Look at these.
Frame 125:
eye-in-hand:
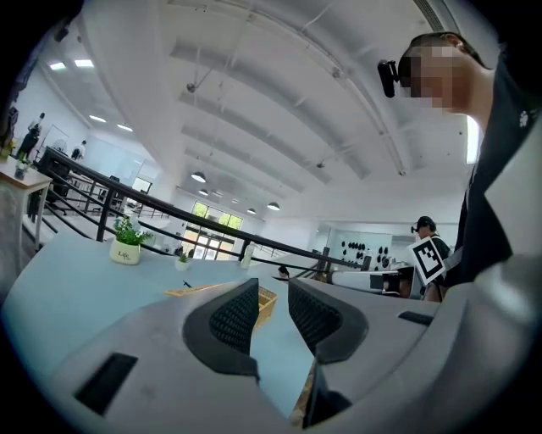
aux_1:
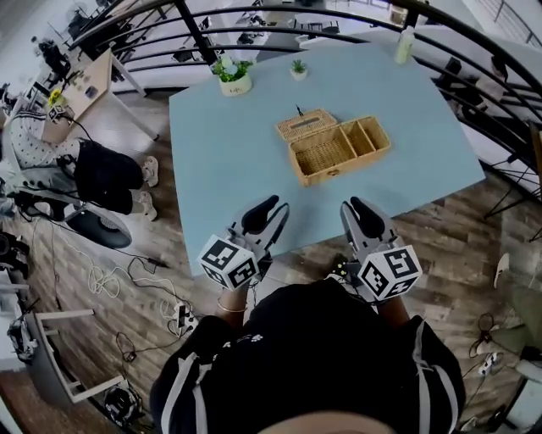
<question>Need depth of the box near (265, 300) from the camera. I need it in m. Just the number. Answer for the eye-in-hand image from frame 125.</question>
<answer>0.37</answer>
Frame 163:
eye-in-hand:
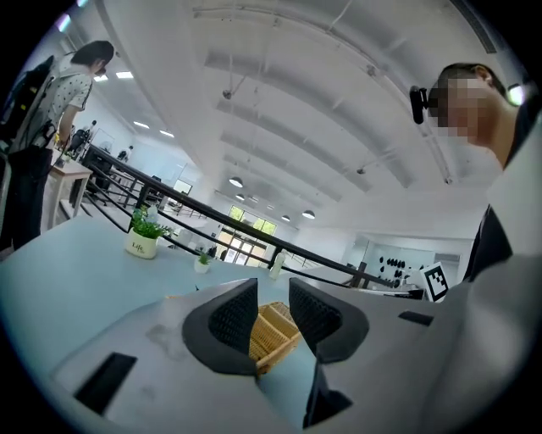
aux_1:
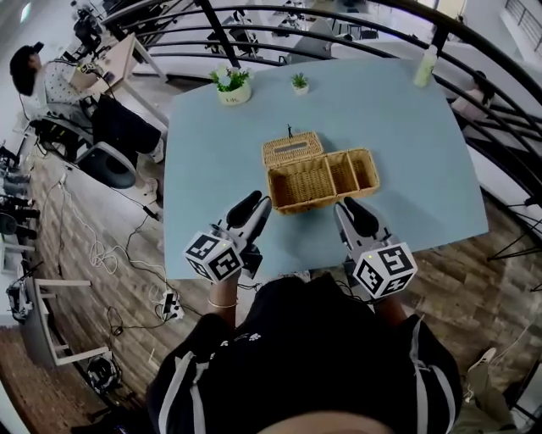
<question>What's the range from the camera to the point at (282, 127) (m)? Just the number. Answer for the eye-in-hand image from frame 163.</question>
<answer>3.08</answer>
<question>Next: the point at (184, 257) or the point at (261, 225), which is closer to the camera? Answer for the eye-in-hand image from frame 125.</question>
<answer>point at (184, 257)</answer>
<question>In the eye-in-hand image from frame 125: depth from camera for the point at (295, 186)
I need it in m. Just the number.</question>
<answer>5.41</answer>
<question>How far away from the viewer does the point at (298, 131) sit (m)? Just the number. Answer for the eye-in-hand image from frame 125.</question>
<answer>2.80</answer>
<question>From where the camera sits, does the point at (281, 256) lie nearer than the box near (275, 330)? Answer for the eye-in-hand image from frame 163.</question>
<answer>no</answer>
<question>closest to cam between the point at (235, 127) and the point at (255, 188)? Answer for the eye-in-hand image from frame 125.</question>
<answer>point at (235, 127)</answer>
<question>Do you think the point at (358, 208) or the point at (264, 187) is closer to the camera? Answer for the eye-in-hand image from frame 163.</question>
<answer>point at (358, 208)</answer>
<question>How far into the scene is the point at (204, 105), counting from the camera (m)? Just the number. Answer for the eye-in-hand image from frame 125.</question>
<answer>2.50</answer>
